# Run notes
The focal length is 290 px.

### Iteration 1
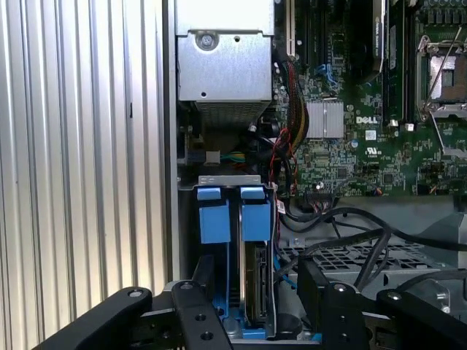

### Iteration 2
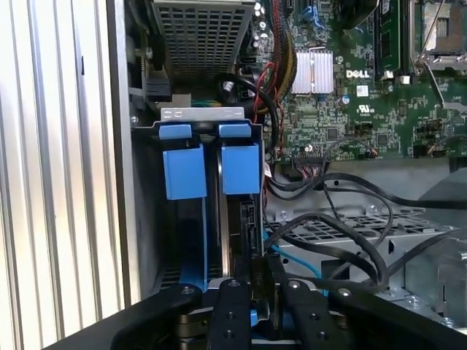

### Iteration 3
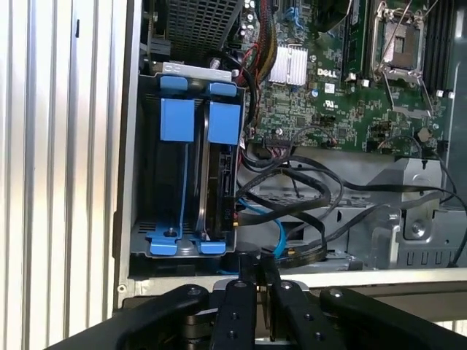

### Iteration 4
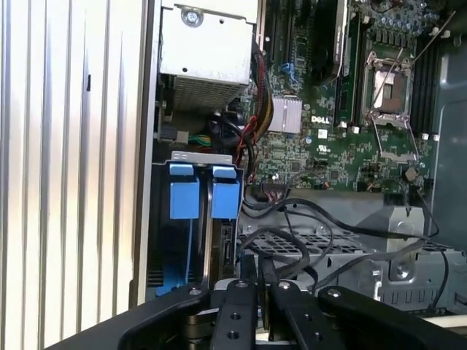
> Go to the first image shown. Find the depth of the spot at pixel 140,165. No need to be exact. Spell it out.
three hundred fifty-eight millimetres
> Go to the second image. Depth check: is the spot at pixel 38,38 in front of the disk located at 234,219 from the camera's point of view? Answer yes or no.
no
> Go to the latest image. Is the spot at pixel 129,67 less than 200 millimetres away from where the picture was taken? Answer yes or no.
no
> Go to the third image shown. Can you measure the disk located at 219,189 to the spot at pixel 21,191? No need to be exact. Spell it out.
two hundred thirty-six millimetres
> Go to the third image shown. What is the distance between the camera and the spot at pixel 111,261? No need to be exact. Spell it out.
three hundred twenty-four millimetres
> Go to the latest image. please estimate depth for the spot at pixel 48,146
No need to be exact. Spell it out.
three hundred twenty-two millimetres
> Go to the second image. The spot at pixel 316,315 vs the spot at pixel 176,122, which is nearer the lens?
the spot at pixel 316,315
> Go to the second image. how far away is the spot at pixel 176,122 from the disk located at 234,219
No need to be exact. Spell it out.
sixty-two millimetres
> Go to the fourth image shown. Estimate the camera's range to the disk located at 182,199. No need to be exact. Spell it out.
two hundred six millimetres
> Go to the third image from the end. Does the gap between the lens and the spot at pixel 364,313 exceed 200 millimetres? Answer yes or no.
no
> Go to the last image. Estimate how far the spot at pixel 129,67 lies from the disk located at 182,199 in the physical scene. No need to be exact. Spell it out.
two hundred twenty-two millimetres
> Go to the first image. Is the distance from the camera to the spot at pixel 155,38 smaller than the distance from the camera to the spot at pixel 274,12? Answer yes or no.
no
